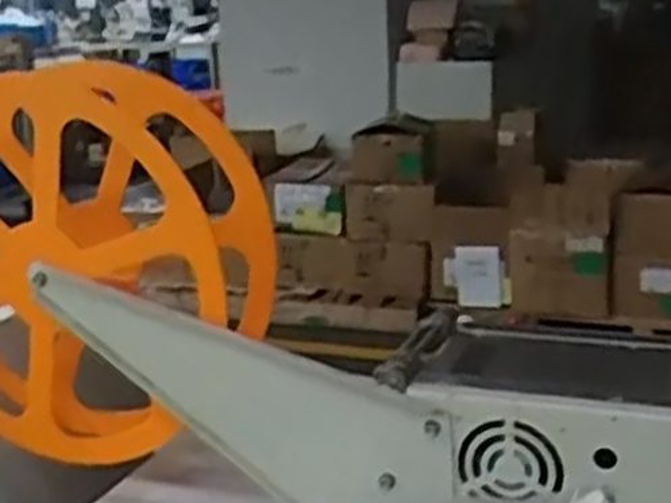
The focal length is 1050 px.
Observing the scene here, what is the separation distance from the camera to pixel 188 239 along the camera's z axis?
78.2cm

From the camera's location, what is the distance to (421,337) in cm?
85.6

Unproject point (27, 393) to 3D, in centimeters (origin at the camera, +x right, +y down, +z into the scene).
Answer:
(-27.4, 12.6, 92.8)

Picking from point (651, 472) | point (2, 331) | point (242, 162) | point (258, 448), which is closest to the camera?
point (651, 472)

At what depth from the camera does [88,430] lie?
3.023 ft

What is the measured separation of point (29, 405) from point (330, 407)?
0.32m

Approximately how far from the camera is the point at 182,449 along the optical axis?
1006mm

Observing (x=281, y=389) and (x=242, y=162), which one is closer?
(x=281, y=389)

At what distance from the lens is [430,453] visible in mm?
743

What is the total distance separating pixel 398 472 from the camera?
75.2cm

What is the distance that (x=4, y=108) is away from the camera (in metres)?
0.86

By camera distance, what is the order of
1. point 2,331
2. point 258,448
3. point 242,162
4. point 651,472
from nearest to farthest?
point 651,472 → point 258,448 → point 242,162 → point 2,331

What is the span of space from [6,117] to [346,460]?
0.40 m

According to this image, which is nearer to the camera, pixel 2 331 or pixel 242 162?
pixel 242 162

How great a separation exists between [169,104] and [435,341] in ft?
0.96

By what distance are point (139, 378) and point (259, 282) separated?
0.13 meters

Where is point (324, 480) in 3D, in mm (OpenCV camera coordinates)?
(-8, 169, 771)

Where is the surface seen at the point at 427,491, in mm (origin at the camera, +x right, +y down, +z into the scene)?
(66, 172, 748)

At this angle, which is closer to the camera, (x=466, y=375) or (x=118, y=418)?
(x=466, y=375)

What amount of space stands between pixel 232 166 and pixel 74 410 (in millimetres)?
258

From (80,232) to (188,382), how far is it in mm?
183

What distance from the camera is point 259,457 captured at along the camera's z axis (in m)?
0.79

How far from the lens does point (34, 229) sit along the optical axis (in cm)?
84.2
